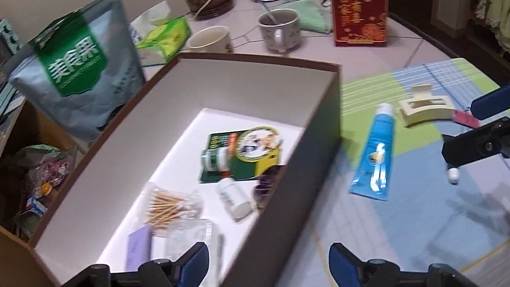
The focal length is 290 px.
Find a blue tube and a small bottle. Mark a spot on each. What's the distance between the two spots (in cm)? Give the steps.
Blue tube: at (371, 180), depth ≈ 33.2 cm
Small bottle: at (236, 202), depth ≈ 32.9 cm
Gap across the image ≈ 16.3 cm
Depth gap = 33.2 − 32.9 = 0.3 cm
Total distance = √(gap across the image² + depth gap²) = √(16.3² + 0.3²) = 16.3 cm
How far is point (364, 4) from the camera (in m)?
0.433
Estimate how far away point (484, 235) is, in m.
0.264
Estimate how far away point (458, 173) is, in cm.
30.4
